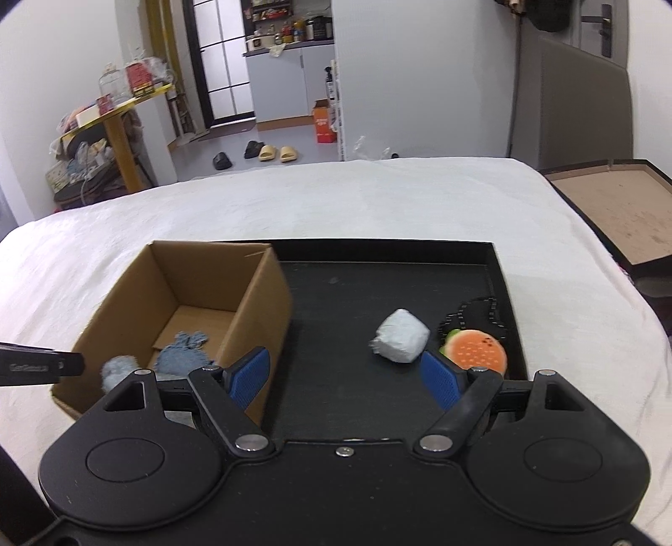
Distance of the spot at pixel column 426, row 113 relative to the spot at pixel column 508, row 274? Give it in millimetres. ~1156mm
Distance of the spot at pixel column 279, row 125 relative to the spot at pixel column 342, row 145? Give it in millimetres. ~1080mm
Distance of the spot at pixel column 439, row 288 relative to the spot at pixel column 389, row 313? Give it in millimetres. ~58mm
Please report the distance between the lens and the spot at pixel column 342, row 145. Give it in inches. I'd estimate 53.4in.
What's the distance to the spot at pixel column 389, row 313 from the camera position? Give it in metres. About 0.283m.
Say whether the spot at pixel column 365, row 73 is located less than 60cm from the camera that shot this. No.
